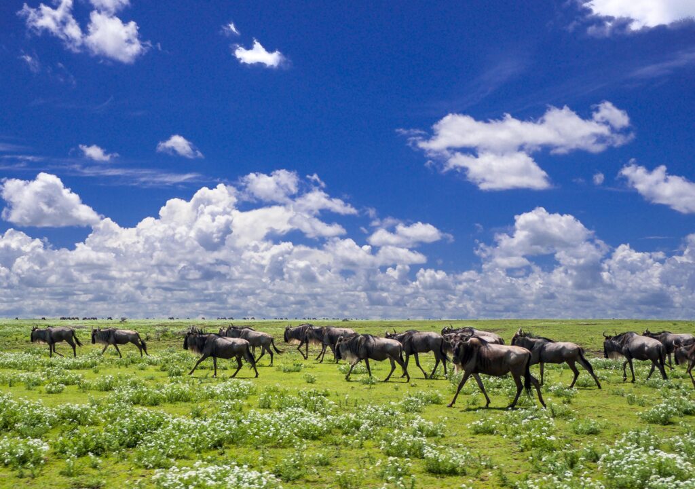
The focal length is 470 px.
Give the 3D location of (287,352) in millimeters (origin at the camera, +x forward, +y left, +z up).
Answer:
(48500, 6147, -11008)

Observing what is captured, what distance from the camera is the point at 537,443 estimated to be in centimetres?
1226

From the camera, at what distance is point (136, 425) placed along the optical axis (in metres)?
13.1

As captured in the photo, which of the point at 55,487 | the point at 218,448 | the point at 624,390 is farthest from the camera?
the point at 624,390

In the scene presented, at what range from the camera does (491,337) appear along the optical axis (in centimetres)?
2861

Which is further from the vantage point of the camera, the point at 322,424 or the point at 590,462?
the point at 322,424

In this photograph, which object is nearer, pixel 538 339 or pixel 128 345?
pixel 538 339

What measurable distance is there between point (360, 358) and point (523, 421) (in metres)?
13.4

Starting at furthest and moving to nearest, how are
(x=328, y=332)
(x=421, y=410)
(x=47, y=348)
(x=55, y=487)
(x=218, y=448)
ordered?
(x=47, y=348) → (x=328, y=332) → (x=421, y=410) → (x=218, y=448) → (x=55, y=487)

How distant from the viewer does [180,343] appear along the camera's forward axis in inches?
2270

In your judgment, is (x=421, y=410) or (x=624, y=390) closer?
(x=421, y=410)

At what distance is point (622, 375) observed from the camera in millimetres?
27594

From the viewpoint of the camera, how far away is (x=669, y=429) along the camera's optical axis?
14.5m

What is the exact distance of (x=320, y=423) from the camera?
14164mm

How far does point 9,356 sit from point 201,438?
28703 mm

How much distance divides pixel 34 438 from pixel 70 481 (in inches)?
138

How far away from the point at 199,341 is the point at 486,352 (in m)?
17.5

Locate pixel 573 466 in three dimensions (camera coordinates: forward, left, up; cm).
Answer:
(1089, -519, -511)

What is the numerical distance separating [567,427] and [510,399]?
4.82 m

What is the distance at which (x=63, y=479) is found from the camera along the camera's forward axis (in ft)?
33.2

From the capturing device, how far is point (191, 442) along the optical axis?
1203 centimetres

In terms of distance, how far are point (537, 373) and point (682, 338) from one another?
11.6 metres

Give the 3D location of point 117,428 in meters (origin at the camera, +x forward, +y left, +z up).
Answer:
(12.74, 6.19, -4.95)
